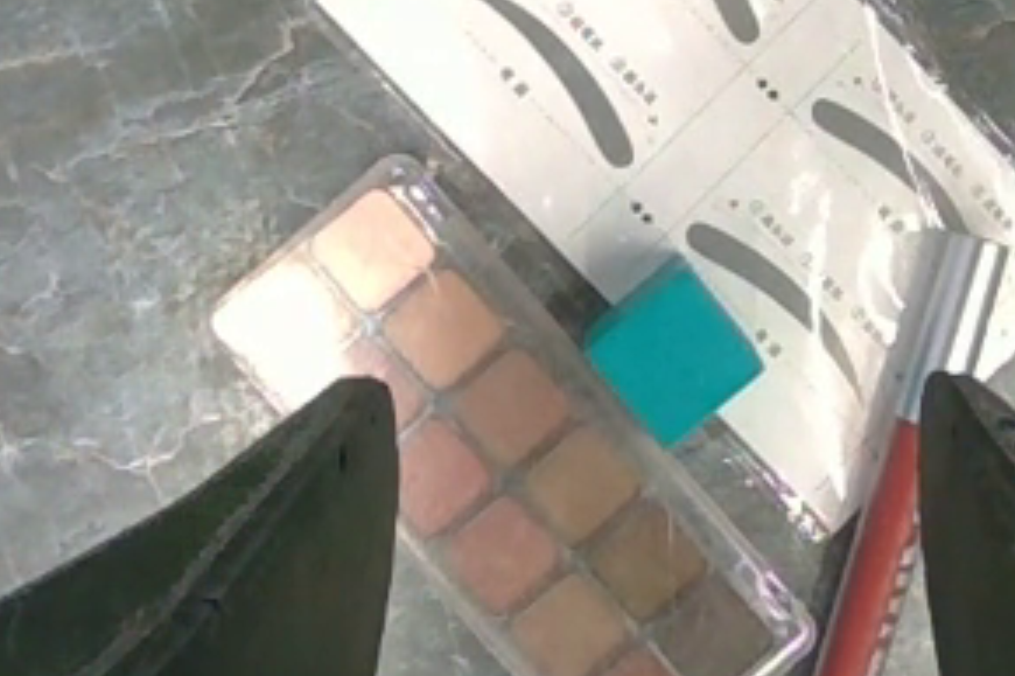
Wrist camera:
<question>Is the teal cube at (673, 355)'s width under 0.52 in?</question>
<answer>no</answer>
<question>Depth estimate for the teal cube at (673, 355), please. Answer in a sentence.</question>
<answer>Looking through the camera, the teal cube at (673, 355) is about 286 mm away.</answer>
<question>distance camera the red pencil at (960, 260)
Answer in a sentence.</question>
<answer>The red pencil at (960, 260) has a depth from the camera of 314 mm.</answer>
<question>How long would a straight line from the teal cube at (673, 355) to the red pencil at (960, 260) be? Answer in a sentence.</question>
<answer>The Euclidean distance from the teal cube at (673, 355) to the red pencil at (960, 260) measures 68 mm.</answer>
